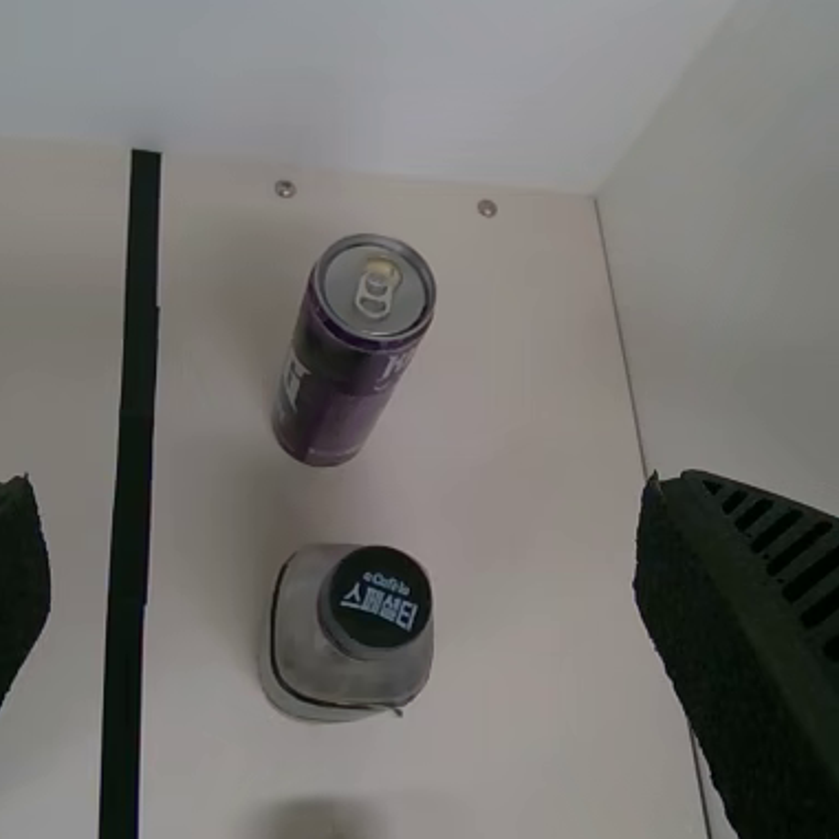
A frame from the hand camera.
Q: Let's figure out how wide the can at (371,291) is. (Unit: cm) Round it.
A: About 5 cm
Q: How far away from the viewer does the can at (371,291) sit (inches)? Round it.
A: About 15 in
